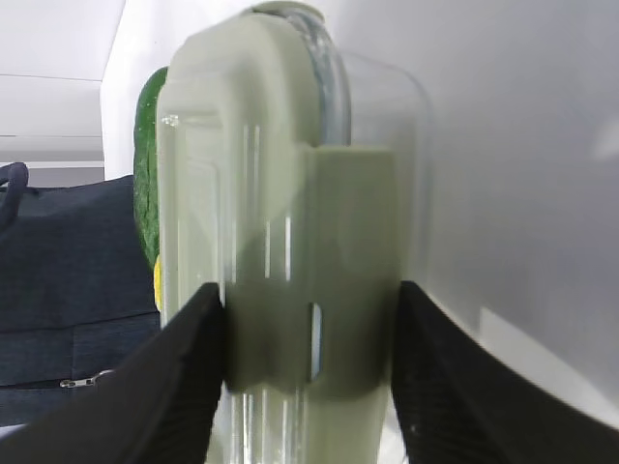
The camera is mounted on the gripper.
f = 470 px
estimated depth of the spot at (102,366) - 15.5 in.
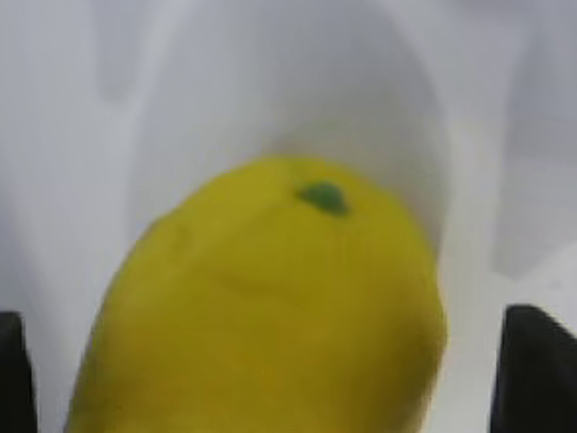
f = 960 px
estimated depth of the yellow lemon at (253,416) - 4.5 in.
